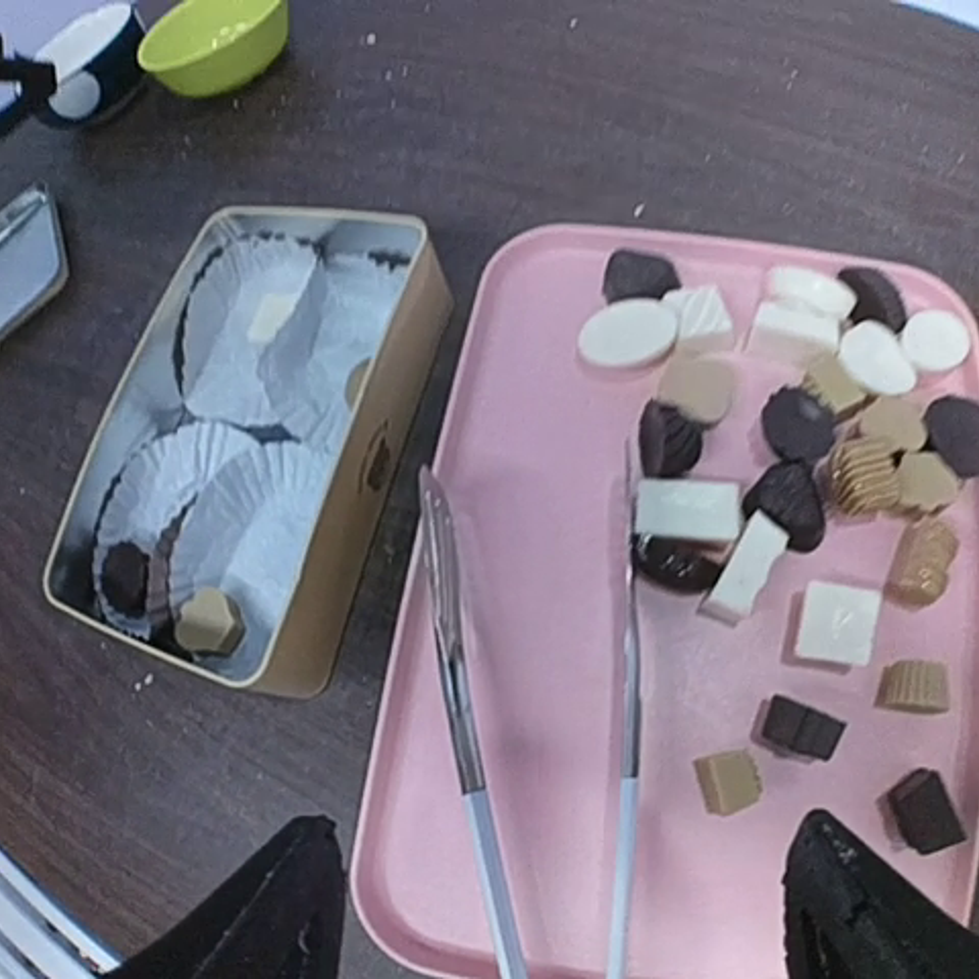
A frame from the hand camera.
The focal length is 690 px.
1. Pushing the box near x=145, y=408 rightward: does that bring it nearer the image centre? Format: JSON
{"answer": "yes"}
2. If the gripper's lateral error is its position minus the dark brown chocolate near x=672, y=439's, with rightward positive in the camera view, is that error positive or negative? Format: JSON
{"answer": "negative"}
